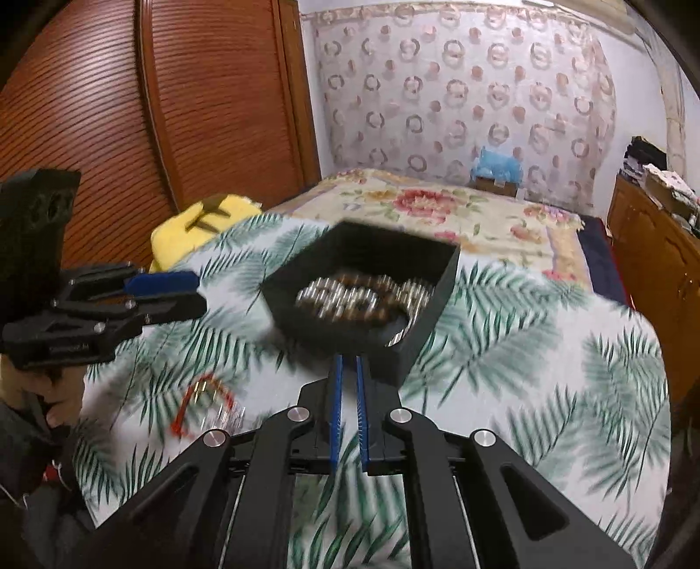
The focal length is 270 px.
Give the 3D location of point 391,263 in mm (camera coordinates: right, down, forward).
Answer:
(42, -21, 276)

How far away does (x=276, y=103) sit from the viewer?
40.99 inches

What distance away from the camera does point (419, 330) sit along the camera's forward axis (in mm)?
177

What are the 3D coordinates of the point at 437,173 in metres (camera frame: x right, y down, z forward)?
(0.679, -0.866, 1.902)

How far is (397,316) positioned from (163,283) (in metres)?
0.20

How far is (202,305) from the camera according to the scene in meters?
0.15

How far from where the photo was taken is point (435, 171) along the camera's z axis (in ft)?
6.25

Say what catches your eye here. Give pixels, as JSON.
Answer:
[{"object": "wooden louvred door", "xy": [131, 110]}, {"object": "red bracelet", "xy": [206, 408]}, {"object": "bracelets", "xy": [359, 298]}]

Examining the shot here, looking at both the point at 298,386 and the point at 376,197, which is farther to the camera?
the point at 376,197

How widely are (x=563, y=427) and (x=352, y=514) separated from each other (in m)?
0.16

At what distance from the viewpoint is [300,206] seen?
104.3 cm

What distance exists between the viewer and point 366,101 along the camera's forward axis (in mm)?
1776

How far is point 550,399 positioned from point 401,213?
98.2 cm

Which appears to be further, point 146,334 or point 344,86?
point 344,86

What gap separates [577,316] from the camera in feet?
0.68

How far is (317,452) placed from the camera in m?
0.07

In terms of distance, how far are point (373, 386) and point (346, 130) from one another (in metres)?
2.34

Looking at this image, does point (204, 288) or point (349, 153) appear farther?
point (349, 153)
